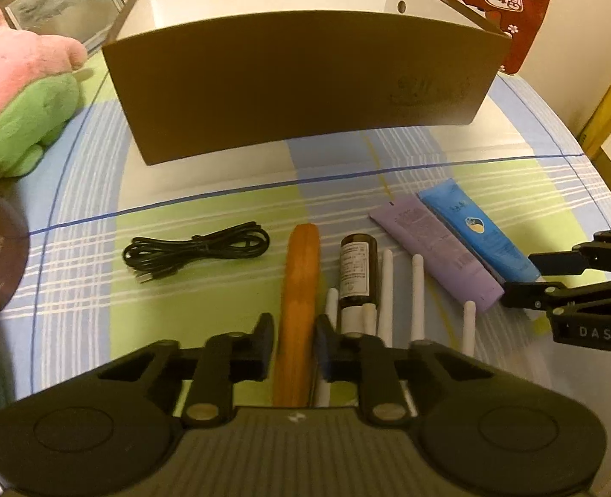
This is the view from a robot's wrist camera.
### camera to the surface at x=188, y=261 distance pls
8.0 inches.

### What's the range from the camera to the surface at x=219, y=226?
8.7 inches.

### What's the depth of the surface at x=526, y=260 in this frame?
7.9 inches.

